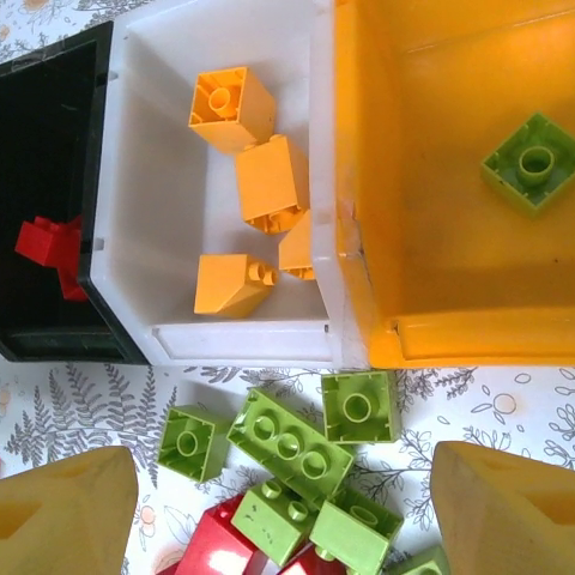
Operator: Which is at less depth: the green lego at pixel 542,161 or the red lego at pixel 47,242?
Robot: the green lego
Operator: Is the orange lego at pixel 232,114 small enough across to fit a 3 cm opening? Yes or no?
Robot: no
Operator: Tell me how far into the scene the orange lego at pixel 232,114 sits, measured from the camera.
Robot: about 25.3 cm
